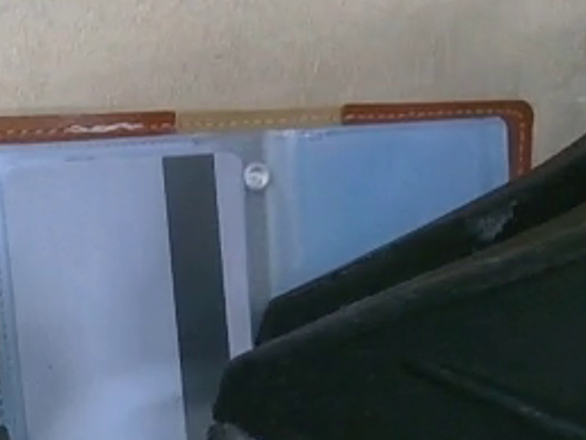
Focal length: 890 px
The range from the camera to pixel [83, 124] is 7.2 inches.
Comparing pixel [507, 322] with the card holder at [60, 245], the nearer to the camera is pixel [507, 322].
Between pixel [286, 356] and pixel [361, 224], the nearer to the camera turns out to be pixel [286, 356].
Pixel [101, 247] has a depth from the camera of 7.0 inches.
